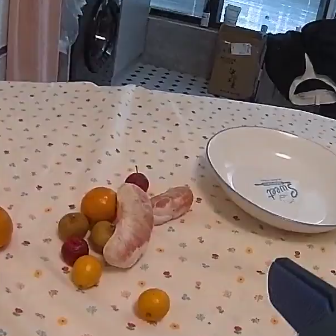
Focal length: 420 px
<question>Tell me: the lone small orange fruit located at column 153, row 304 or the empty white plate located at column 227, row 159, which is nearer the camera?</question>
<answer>It's the lone small orange fruit.</answer>
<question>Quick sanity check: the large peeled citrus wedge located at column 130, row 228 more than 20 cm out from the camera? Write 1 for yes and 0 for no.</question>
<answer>1</answer>
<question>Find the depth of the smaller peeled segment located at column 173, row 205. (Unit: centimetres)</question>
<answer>The smaller peeled segment located at column 173, row 205 sits about 41.7 cm away.</answer>
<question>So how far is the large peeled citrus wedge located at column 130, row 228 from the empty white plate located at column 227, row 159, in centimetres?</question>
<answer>It's about 19.7 cm.</answer>
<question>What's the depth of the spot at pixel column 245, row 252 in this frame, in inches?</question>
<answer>The depth is 15.8 in.</answer>
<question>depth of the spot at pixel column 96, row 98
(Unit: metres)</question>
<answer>I'd estimate 0.638 m.</answer>
